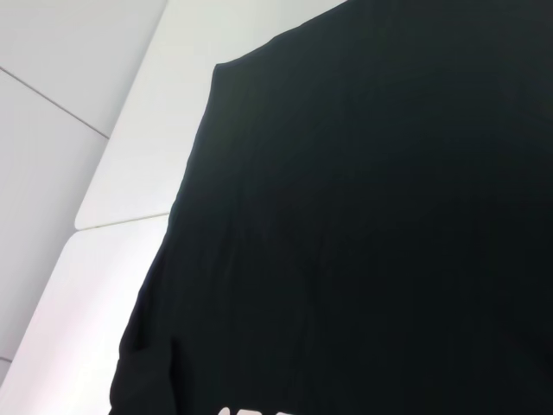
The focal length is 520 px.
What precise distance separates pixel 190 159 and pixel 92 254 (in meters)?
0.20

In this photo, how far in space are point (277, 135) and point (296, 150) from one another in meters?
0.04

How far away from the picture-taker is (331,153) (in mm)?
500

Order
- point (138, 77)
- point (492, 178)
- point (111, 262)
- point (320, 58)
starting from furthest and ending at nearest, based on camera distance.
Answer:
point (138, 77) > point (111, 262) > point (320, 58) > point (492, 178)

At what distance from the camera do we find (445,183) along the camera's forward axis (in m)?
0.40

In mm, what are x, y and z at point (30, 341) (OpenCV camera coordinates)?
(-344, 181, 726)

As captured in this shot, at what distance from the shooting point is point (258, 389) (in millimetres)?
420

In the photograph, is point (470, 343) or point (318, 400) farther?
point (318, 400)

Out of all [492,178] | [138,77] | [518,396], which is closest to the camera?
[518,396]

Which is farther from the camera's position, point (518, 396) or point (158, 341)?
point (158, 341)

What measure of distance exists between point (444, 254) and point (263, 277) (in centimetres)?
17.3

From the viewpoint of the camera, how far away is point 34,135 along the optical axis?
2.698 ft

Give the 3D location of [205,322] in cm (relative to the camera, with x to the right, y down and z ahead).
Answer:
(-7.3, 10.9, 50.1)

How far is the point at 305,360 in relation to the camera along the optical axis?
1.328 feet

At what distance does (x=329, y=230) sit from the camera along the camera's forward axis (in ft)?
1.48

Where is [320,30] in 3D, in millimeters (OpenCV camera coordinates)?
(45, -210, 619)

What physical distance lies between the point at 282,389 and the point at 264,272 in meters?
0.11

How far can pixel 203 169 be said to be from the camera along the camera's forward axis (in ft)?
2.09

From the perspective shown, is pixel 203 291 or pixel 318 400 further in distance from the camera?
pixel 203 291

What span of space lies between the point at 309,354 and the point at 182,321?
0.17 meters

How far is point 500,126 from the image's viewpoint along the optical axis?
391 mm

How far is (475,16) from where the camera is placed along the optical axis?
0.46 meters

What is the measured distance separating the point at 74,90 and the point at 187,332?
0.55 m
